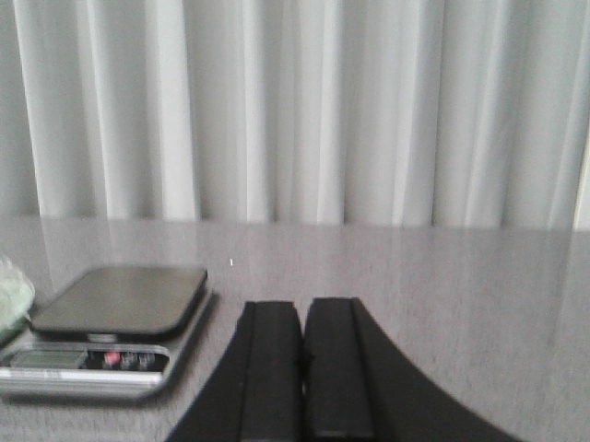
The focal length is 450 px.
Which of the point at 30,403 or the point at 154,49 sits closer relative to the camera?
the point at 30,403

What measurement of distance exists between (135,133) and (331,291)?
0.499 meters

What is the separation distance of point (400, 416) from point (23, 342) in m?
0.422

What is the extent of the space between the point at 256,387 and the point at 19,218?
923 mm

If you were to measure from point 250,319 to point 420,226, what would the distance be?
2.510 feet

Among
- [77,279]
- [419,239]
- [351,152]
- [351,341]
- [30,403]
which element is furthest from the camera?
[351,152]

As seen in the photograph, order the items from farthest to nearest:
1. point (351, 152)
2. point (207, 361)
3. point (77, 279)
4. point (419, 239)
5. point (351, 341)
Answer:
point (351, 152), point (419, 239), point (77, 279), point (207, 361), point (351, 341)

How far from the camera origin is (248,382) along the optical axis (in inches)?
3.12

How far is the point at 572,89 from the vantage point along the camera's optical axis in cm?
74.0

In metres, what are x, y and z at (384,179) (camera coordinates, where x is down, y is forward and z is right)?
(-0.056, 0.817, 0.167)

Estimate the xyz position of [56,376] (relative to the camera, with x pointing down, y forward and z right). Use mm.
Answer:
(128, 354, -182)

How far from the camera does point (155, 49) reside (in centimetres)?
79.0

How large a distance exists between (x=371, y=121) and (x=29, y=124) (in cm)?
60.6

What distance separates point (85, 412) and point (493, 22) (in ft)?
2.468

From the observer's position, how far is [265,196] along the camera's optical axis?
0.836m

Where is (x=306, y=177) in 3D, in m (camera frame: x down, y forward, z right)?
(-0.061, 0.827, 0.026)

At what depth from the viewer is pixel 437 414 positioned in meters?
0.069

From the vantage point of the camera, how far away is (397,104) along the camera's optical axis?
778 mm

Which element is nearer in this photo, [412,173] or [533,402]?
[533,402]

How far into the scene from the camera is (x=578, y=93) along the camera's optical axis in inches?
29.01

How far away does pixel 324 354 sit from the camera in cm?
8.9

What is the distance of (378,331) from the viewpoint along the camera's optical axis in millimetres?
94

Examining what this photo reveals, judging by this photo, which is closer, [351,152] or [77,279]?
[77,279]
